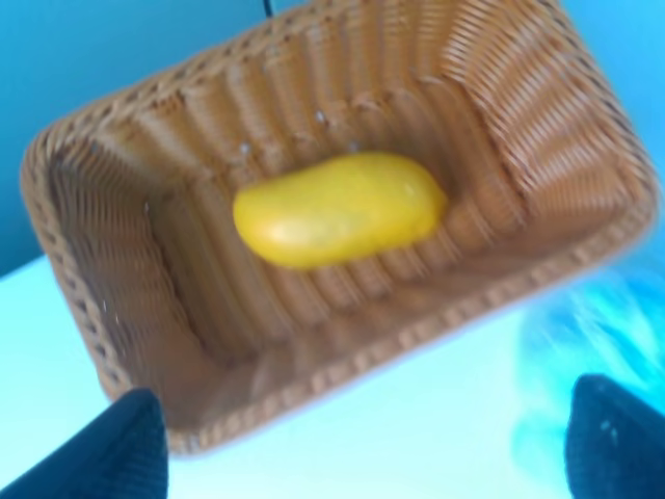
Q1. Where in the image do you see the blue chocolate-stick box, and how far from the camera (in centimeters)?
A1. I don't see the blue chocolate-stick box anywhere in the frame.

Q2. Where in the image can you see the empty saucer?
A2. I don't see any empty saucer in this image.

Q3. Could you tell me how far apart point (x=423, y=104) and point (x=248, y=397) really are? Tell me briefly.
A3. Approximately 23 cm.

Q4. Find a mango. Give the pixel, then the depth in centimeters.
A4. (x=340, y=208), 38 cm

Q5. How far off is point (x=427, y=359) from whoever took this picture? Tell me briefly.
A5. It's about 41 cm away.

